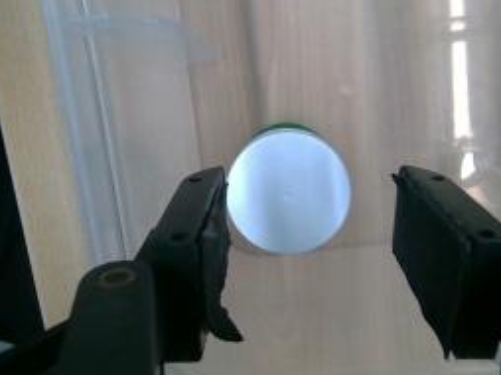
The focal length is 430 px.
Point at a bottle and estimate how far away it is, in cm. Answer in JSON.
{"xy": [288, 192], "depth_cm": 13.5}
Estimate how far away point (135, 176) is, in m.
0.197
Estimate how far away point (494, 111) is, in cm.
19.0
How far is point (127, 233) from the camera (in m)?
0.202
